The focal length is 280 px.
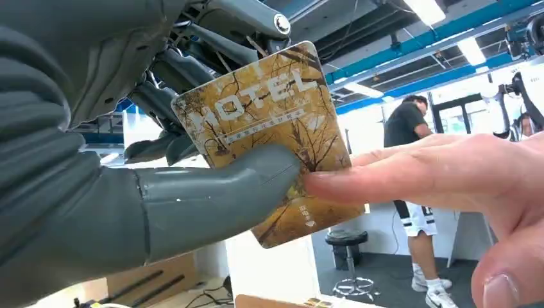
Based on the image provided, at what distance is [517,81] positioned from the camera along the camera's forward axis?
1.38 m

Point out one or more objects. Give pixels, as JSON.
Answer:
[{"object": "gold card", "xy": [269, 128]}]
